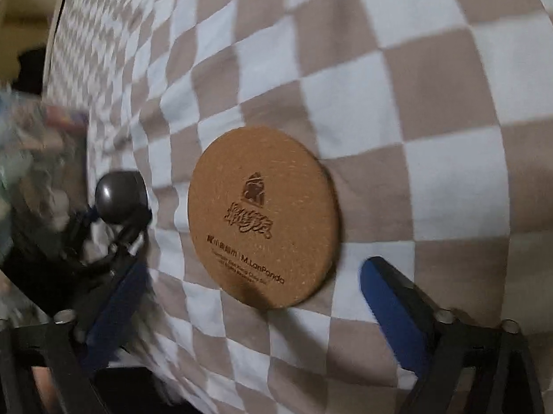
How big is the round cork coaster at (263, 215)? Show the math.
Physical size ≈ 9.0 cm
Edge pixels: (247, 127), (278, 307)
Size in the image = √((278 - 247)² + (307 - 127)²) = 183 px
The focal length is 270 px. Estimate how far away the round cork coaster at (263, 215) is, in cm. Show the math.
Distance = focal length · physical size / size in the image = 270 · 9.0 / 183 = 13.3 cm
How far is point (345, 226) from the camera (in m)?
0.108
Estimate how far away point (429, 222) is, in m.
0.083
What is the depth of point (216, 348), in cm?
17.2
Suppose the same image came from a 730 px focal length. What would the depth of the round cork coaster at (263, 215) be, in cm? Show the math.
Distance = focal length · physical size / size in the image = 730 · 9.0 / 183 = 35.9 cm
